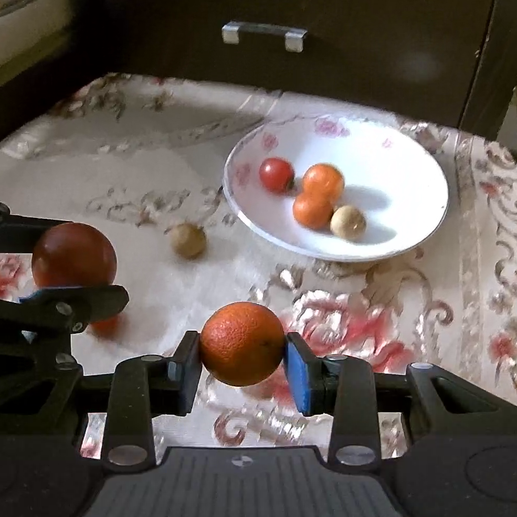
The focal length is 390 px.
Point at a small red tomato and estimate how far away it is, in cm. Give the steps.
Location: (275, 171)
Opposite edges: (276, 157), (276, 193)
Size in pixels = 193 - 157 = 36 px
True size ≈ 3.0 cm
Distance = focal length · true size / size in pixels = 390 · 3.0 / 36 = 32.5 cm
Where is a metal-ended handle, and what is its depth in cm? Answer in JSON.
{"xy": [293, 36], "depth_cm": 35.9}
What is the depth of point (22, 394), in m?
0.071
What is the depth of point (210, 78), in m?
0.450
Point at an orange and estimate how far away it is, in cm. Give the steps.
Location: (241, 341)
Opposite edges: (242, 302), (242, 386)
Size in pixels = 386 - 302 = 84 px
True size ≈ 3.2 cm
Distance = focal length · true size / size in pixels = 390 · 3.2 / 84 = 14.9 cm
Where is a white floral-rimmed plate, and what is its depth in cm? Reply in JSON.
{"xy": [395, 181], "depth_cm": 32.6}
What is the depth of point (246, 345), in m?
0.136
